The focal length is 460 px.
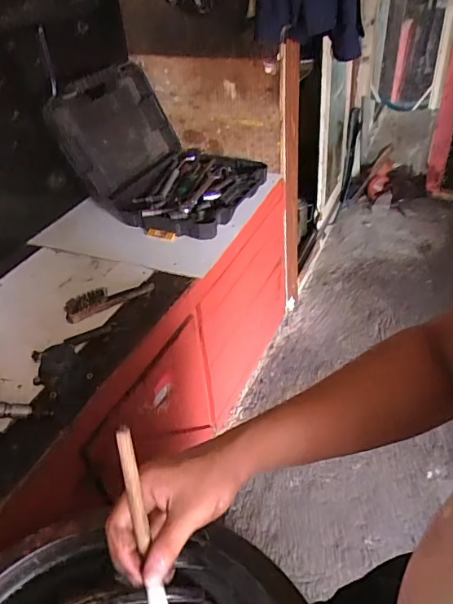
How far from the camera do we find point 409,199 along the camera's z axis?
246.1 centimetres

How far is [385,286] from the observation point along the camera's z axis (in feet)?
6.77

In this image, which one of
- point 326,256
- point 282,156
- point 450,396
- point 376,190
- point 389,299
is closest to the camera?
point 450,396

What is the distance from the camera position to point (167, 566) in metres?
0.35

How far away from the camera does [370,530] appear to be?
49.70 inches

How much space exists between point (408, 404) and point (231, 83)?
1259mm

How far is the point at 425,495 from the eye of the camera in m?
1.35

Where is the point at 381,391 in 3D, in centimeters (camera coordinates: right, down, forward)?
(13.7, 7.8, 40.7)

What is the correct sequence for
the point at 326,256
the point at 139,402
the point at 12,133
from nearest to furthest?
the point at 139,402
the point at 12,133
the point at 326,256

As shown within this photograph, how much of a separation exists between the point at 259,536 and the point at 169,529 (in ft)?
3.57

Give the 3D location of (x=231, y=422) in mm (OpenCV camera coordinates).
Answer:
(17, 395, 1512)

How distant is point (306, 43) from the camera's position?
5.158 feet

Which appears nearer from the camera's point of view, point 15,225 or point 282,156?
point 15,225

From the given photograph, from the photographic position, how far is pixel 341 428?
0.41 metres

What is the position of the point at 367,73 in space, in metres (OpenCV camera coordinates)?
(0.731, -1.182, 2.395)

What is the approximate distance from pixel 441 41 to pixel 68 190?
1846mm

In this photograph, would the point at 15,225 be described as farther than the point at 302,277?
No

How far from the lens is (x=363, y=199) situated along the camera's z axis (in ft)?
8.36

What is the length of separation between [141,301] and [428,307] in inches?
52.39

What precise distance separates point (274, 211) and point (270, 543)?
101.6 cm

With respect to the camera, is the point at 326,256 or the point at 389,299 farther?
the point at 326,256

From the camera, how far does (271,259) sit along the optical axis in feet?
5.35

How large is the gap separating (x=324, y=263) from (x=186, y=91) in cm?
105.0
